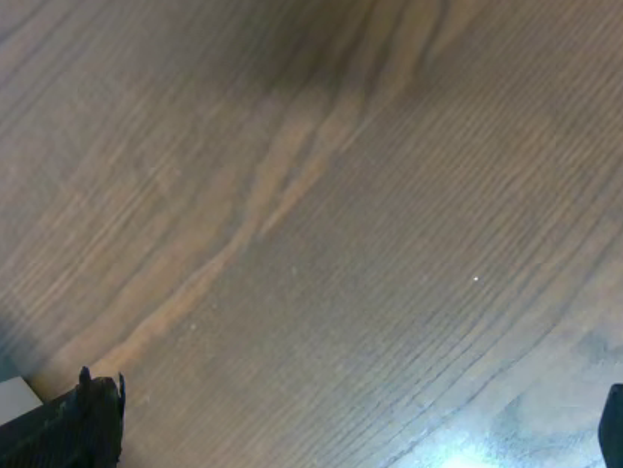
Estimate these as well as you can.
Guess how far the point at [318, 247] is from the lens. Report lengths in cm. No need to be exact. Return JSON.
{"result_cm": 31}

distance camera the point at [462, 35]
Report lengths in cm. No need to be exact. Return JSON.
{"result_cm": 29}

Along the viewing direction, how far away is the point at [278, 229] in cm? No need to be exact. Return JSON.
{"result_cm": 32}

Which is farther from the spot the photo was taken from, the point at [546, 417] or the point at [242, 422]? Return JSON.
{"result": "point at [242, 422]"}

